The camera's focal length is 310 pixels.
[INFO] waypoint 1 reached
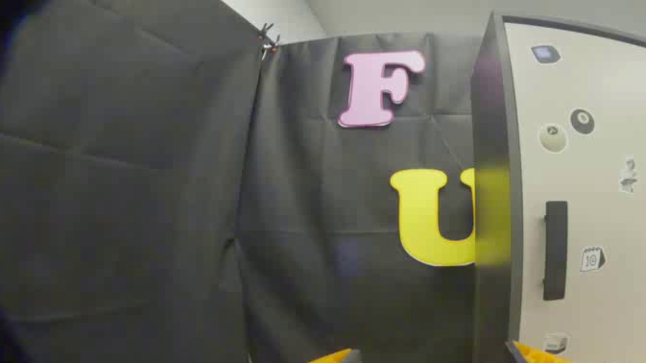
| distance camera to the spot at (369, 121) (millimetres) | 956 |
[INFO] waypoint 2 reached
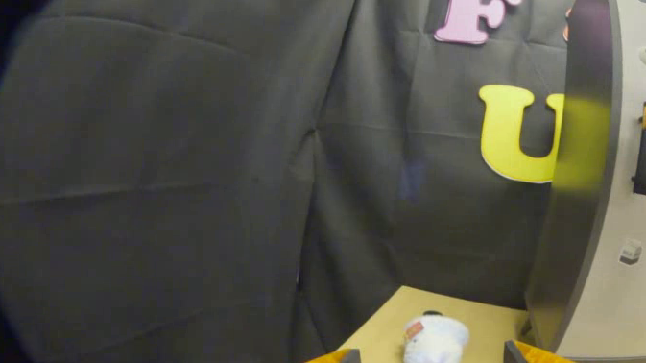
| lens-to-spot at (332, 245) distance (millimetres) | 1049 |
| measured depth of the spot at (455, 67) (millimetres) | 814 |
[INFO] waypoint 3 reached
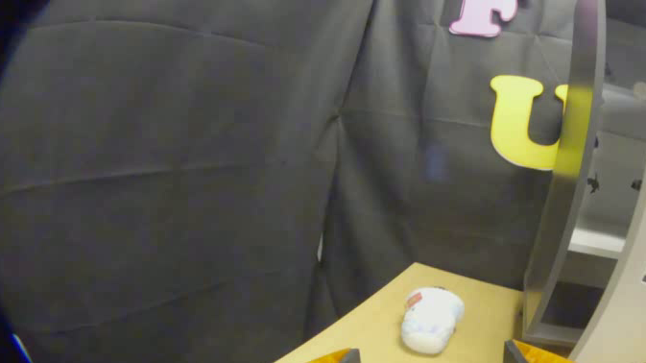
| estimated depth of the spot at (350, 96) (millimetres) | 337 |
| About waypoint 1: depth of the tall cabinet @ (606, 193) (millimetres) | 283 |
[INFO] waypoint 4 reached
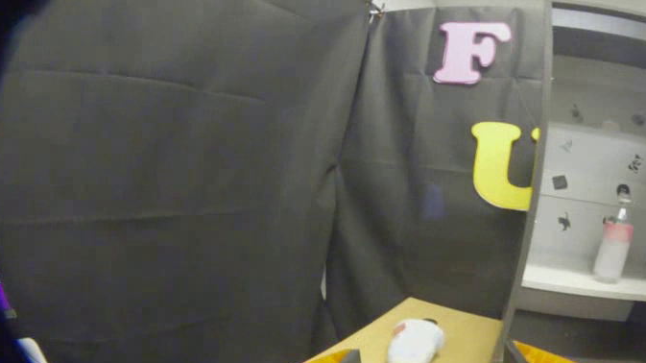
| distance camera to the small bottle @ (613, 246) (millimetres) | 115 |
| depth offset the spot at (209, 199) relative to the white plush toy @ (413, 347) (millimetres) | 121 |
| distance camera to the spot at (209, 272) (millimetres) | 296 |
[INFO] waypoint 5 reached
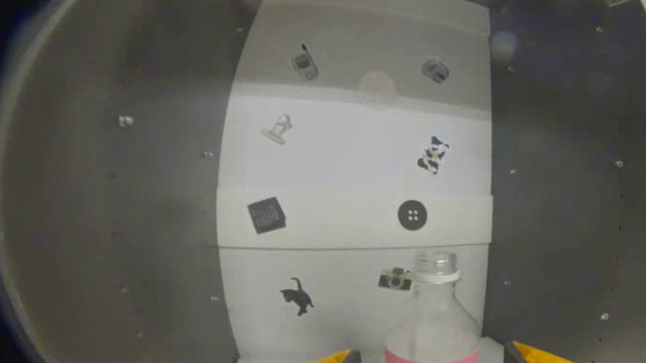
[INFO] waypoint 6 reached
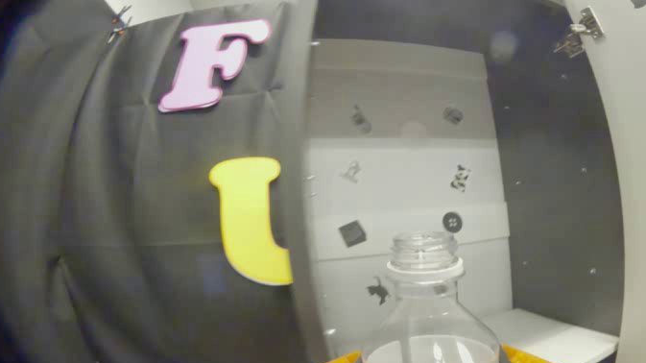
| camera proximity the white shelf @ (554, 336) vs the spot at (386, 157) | white shelf @ (554, 336) |
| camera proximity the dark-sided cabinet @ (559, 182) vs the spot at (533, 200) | dark-sided cabinet @ (559, 182) |
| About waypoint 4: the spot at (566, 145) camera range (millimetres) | 187 |
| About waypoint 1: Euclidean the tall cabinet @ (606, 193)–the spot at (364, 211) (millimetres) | 657 |
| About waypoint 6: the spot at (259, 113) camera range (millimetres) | 778 |
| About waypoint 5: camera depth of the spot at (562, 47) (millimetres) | 76 |
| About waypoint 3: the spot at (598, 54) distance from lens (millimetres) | 88 |
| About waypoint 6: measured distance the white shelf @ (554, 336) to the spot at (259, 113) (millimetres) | 832 |
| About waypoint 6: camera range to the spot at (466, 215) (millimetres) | 522 |
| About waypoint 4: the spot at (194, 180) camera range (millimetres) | 284 |
